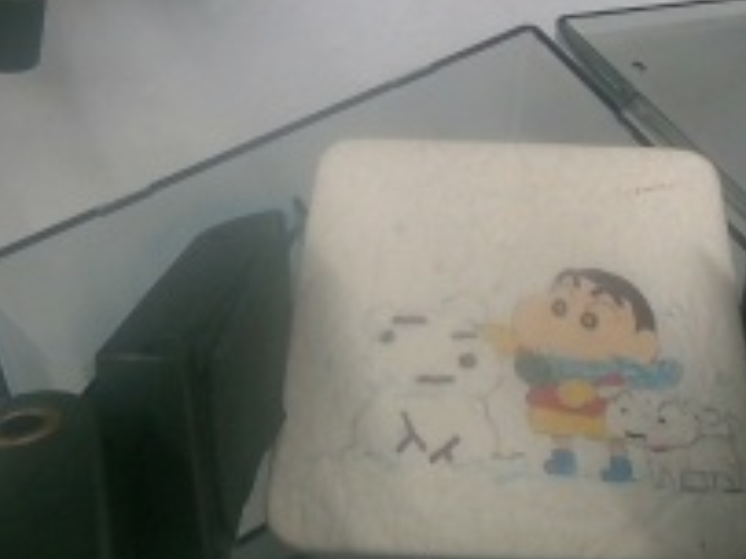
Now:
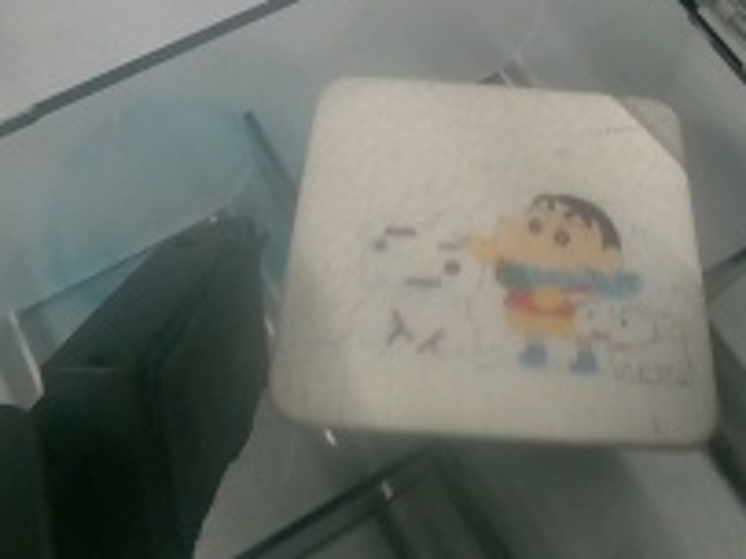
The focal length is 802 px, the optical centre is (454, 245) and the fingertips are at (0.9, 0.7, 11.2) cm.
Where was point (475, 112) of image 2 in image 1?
[490, 175]
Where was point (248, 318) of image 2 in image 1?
[282, 320]
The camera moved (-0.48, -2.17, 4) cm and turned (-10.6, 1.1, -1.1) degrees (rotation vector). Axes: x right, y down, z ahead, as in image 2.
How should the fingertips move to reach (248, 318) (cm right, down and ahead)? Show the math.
Same point in image 1: (282, 320)
Lens distortion: small
With the camera's turn undone = (282, 320) rotated by (10.6, -1.1, 1.1) degrees = (266, 168)
Shift in y = 168 - 318 = -150 px
Pixels from centre = 168 - 245 = -77 px
Depth = (focal length · move down - pixels from centre · move ahead) / shift = (802 · (-2.17) - (-77) · 4) / (-150) = (-1740.34 - (-308)) / (-150) = -1432.34 / (-150) = 9.5 cm
Right of the camera = (x - centre x) · depth / focal length = (248 - 454) · 9.5 / 802 = -2.4 cm
Down from the camera = (y - centre y) · depth / focal length = (318 - 245) · 9.5 / 802 = 0.9 cm
Offset = (right, down, depth) - fingertips = (-2.4, 0.9, 9.5) - (0.9, 0.7, 11.2) = (-3.3, 0.2, -1.7) cm
Between the fingers? maybe
